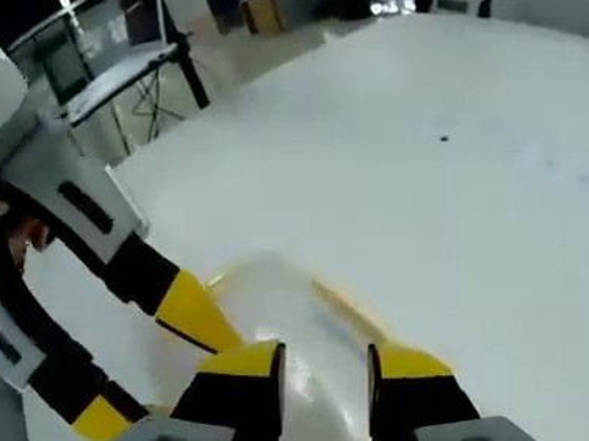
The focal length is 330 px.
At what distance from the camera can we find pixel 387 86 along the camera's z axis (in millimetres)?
480

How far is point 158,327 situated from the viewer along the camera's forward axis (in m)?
0.28

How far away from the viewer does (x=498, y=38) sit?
533 millimetres

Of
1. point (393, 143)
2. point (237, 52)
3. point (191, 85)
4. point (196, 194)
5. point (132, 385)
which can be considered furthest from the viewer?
point (237, 52)

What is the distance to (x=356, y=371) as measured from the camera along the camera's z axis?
20.1cm

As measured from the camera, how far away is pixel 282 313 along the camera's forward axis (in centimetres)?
25.3

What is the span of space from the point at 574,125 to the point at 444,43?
0.39 meters

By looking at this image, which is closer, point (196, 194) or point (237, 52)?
point (196, 194)

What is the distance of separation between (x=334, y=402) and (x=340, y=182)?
0.731 ft

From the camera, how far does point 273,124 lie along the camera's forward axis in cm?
49.4

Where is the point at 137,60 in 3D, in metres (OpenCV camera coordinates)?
(-0.386, -0.375, 0.665)

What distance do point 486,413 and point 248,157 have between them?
1.305 ft

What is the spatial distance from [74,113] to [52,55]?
4.99m

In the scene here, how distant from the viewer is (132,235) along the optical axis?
4.47 inches

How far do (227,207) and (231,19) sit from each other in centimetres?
552.8

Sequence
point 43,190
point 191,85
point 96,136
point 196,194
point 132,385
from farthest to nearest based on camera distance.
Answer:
point 96,136, point 191,85, point 196,194, point 132,385, point 43,190

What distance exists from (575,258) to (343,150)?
27.7 cm

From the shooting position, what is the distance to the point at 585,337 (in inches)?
5.86

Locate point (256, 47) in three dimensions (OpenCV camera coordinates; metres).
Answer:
(-0.569, -2.388, 4.144)

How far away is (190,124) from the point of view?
62.2 centimetres

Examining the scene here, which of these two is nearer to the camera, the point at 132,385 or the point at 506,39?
the point at 132,385

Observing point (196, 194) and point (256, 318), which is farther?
point (196, 194)

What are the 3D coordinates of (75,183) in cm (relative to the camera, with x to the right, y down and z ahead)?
(-8.4, -1.2, 10.6)
